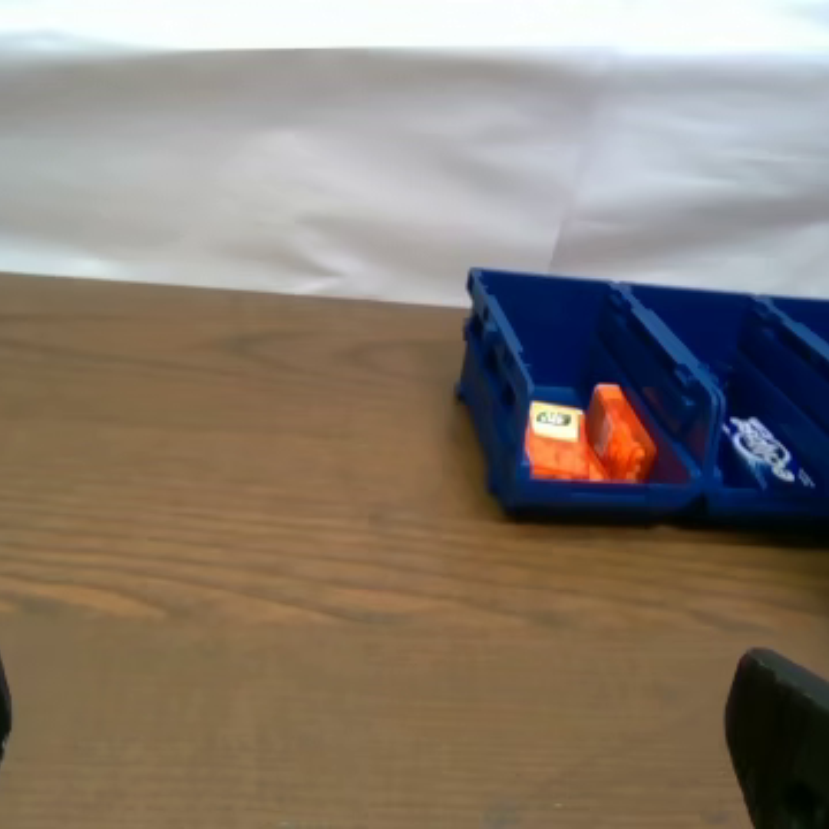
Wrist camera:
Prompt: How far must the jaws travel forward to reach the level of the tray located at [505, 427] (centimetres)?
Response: 28.4

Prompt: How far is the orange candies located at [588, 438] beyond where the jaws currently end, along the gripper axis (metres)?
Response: 0.307

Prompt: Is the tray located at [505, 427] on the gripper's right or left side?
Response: right

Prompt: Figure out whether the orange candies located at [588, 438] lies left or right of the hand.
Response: right

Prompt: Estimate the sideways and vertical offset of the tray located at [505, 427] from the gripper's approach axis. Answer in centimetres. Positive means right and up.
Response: [6.2, -10.7]

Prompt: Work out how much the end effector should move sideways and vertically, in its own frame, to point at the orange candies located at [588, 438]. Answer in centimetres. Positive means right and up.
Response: [11.3, -12.4]

